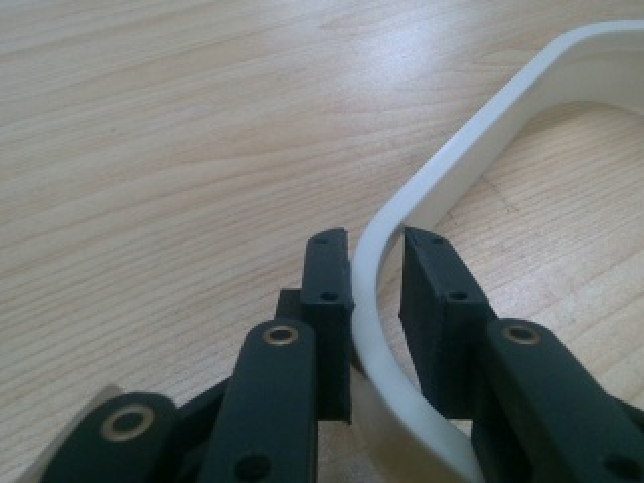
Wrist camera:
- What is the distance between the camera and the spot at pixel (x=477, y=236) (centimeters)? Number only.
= 14.3
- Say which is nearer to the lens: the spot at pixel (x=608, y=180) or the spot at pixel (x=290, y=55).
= spot at pixel (x=608, y=180)
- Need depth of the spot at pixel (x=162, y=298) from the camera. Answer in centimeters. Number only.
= 13.2
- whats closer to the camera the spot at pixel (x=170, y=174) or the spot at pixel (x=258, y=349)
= spot at pixel (x=258, y=349)
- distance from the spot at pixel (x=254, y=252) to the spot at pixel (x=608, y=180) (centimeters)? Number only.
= 12.9
